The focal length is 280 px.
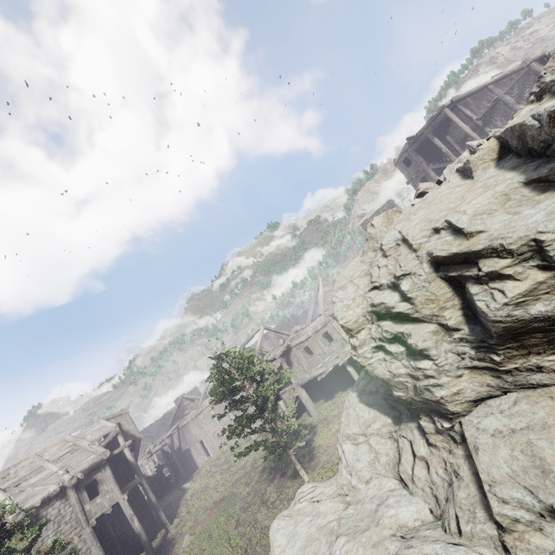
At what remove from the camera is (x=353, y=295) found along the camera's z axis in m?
7.28

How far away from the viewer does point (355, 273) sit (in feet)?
25.0

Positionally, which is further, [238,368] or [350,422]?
[238,368]

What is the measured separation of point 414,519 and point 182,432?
118 feet

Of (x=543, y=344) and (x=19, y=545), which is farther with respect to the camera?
(x=19, y=545)

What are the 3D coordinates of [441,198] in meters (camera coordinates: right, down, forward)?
(3.47, -1.68, 5.86)

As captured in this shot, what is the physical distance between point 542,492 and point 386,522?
316 cm

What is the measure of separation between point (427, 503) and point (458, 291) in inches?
173

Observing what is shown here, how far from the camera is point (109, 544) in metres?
20.4

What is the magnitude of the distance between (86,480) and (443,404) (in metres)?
23.0

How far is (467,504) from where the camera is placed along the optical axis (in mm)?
4738

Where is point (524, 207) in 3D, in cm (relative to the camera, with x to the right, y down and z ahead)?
(375, -106, 422)

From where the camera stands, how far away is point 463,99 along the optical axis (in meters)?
25.5

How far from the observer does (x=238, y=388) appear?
1340 cm

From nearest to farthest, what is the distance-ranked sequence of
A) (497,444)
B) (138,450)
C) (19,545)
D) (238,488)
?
(497,444)
(19,545)
(238,488)
(138,450)

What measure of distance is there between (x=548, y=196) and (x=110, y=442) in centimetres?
2894

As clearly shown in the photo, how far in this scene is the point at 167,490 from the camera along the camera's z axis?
34406 millimetres

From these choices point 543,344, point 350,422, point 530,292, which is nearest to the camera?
point 530,292

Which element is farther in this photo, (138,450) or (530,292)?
(138,450)

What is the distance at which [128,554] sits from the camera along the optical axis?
20688 mm

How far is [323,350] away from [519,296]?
1970 cm

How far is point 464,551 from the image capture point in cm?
428

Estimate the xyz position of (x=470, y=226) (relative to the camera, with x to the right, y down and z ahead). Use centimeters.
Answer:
(315, -83, 453)
